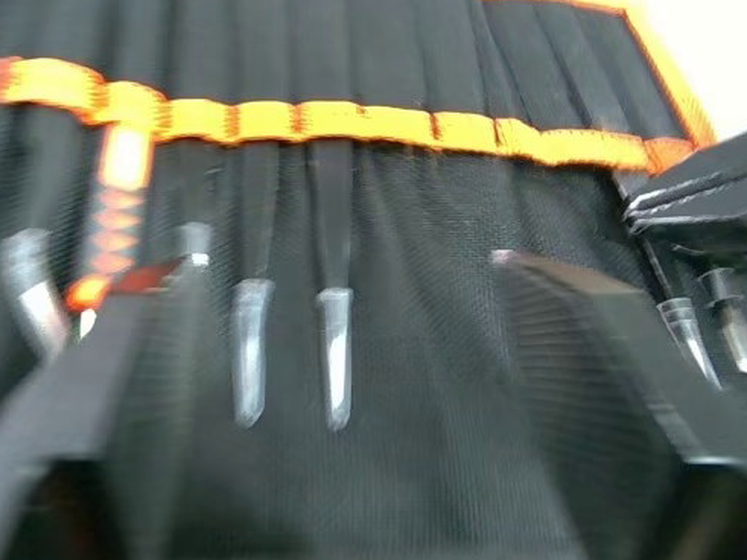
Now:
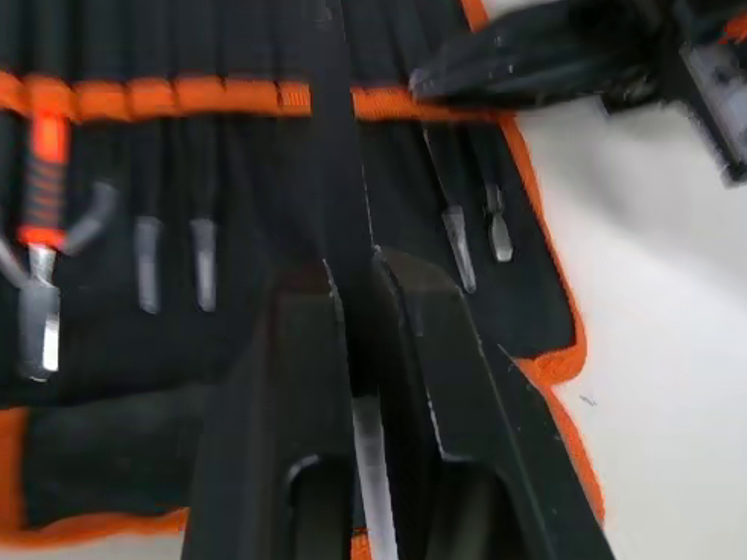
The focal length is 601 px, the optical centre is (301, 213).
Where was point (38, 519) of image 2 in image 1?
out of view
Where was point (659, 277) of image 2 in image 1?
out of view
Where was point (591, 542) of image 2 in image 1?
on the gripper
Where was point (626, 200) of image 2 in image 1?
out of view
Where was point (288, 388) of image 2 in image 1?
on the gripper
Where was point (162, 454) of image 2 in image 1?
out of view
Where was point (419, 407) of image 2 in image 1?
on the gripper
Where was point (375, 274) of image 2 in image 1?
on the gripper
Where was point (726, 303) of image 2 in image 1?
out of view
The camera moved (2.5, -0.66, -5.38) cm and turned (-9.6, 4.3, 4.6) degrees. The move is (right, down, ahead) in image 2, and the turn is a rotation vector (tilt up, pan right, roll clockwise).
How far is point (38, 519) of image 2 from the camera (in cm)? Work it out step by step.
Match in image 1: out of view, so can't triangulate
Depth ≈ 13.4 cm
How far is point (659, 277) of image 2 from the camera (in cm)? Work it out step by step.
Match in image 1: out of view, so can't triangulate
Depth ≈ 19.9 cm
